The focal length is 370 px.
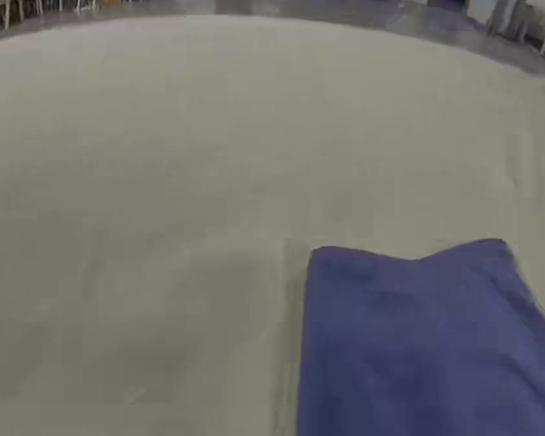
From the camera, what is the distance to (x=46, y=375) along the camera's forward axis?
0.162 m

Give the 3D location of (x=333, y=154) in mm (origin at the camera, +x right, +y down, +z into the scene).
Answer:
(54, -59, 333)

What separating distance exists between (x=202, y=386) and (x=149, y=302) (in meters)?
0.062

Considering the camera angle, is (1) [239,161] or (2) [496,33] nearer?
(1) [239,161]

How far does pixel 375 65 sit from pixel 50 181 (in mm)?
504

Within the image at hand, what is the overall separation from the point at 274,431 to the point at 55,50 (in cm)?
77.3

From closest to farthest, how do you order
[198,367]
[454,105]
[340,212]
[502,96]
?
[198,367] → [340,212] → [454,105] → [502,96]

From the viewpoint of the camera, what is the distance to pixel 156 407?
0.511 ft

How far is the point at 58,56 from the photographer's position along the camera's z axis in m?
0.582

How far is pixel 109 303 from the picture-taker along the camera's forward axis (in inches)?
7.89

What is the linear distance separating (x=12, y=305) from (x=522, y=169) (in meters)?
0.495

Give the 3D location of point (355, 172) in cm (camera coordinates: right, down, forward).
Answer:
(7.1, -4.1, 31.5)

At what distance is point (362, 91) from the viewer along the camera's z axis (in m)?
0.465

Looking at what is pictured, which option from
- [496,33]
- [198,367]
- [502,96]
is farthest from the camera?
[496,33]

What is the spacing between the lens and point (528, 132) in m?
0.455

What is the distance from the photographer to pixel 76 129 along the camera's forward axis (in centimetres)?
35.9

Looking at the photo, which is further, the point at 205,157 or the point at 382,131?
the point at 382,131

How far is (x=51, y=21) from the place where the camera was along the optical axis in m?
3.383

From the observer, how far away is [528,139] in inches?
17.08

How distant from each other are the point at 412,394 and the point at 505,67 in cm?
93.8

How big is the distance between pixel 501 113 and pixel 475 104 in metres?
0.045

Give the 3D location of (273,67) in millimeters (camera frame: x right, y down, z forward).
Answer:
(-2, -217, 508)

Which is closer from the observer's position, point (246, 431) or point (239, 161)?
point (246, 431)
